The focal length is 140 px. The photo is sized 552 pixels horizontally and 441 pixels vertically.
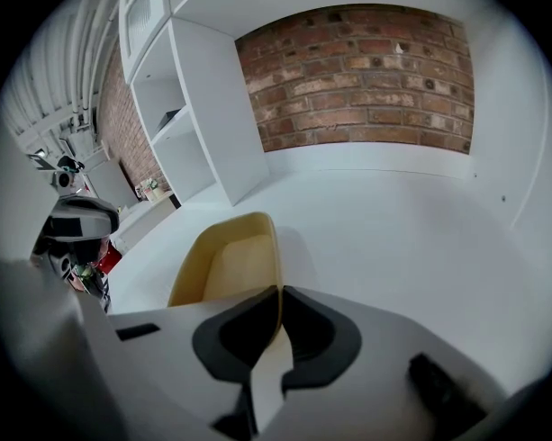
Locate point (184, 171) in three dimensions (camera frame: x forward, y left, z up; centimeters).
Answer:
(45.5, 35.8, 19.0)

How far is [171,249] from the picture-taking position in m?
0.265

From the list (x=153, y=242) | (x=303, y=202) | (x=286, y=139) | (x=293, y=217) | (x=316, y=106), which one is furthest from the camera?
(x=286, y=139)

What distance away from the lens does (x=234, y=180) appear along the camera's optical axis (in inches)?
13.69

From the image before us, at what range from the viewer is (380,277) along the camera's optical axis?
4.94 inches

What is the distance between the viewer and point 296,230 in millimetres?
224

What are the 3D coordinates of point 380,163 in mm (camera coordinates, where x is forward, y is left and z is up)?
(322, -307, 169)

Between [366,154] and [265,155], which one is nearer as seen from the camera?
[366,154]

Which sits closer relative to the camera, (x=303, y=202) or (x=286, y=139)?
(x=303, y=202)

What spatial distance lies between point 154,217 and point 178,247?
90.8 cm

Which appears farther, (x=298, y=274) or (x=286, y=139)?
(x=286, y=139)

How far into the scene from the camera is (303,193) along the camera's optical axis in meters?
0.319

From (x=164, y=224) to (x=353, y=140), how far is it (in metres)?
0.710

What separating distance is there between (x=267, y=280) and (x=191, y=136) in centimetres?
60.8

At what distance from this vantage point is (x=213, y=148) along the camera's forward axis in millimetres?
276

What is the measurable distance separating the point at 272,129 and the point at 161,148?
0.416 m

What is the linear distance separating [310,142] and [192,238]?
492mm

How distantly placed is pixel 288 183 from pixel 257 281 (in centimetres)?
29.9

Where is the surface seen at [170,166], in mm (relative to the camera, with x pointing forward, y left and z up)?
(405, 384, 198)

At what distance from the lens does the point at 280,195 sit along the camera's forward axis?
0.335 meters

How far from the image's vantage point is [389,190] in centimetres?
24.7

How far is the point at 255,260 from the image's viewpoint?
0.179 metres

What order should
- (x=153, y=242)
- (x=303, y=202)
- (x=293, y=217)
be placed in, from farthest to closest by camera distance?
1. (x=153, y=242)
2. (x=303, y=202)
3. (x=293, y=217)
